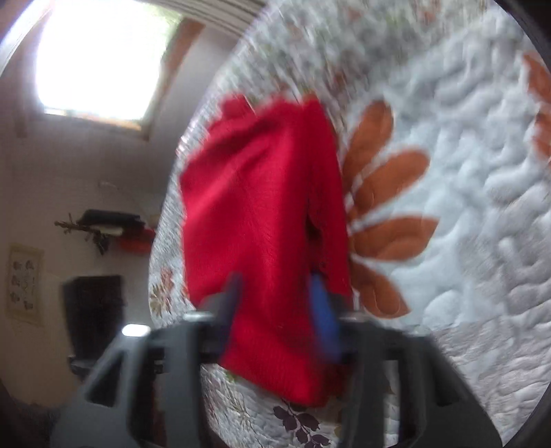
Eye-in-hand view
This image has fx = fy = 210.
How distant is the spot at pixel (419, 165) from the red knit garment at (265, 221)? approx. 102mm
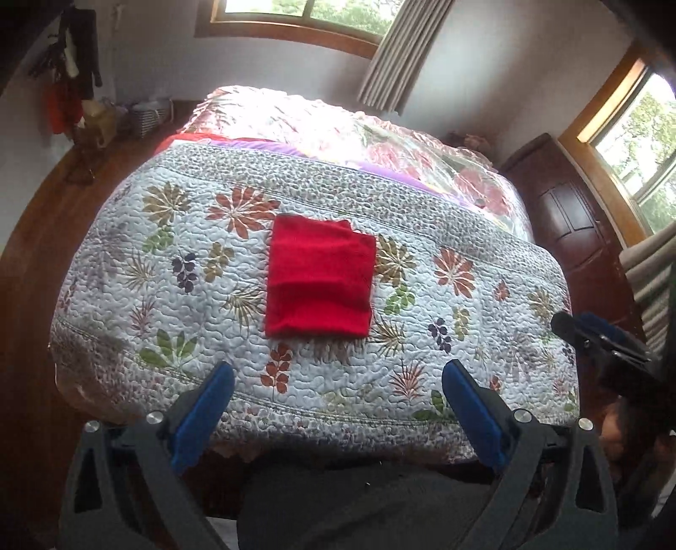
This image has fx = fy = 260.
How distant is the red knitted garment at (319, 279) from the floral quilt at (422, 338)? approx. 143mm
